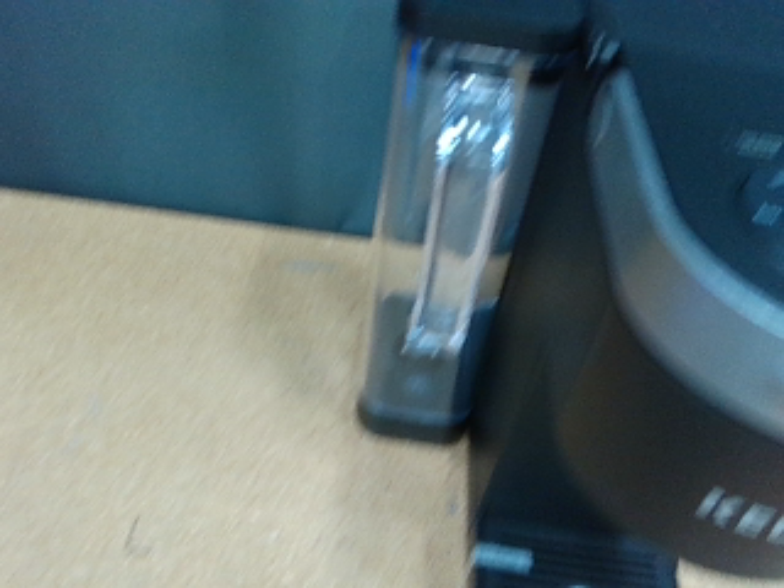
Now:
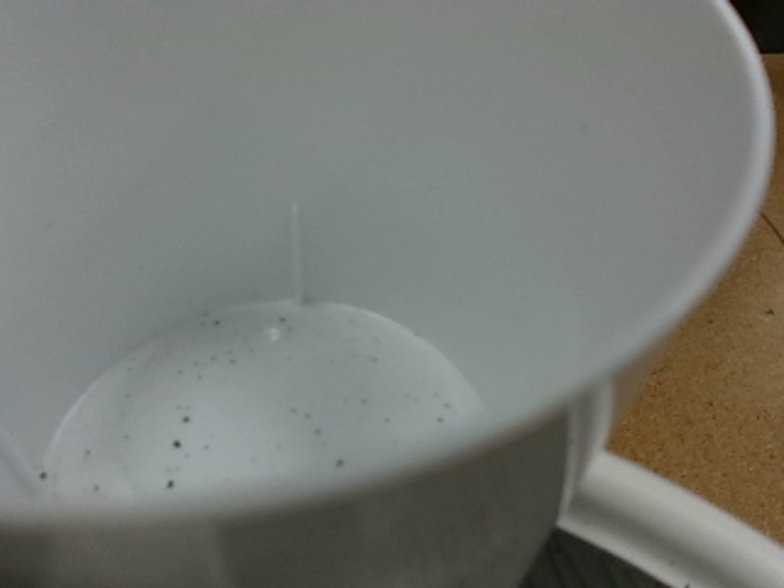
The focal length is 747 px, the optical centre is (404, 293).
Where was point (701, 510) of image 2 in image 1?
out of view
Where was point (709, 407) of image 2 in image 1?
out of view
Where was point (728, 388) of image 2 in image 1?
out of view
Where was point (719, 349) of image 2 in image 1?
out of view
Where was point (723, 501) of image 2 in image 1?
out of view
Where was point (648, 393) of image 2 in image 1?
out of view
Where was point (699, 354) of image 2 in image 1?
out of view
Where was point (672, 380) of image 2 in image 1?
out of view
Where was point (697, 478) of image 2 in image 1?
out of view
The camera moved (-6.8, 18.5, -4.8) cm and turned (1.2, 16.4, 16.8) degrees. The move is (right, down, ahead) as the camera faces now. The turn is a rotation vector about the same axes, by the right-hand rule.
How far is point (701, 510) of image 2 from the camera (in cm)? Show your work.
Same point in image 1: out of view, so can't triangulate
Estimated depth ≈ 15.0 cm
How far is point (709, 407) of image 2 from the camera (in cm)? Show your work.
Same point in image 1: out of view, so can't triangulate
Estimated depth ≈ 43.3 cm
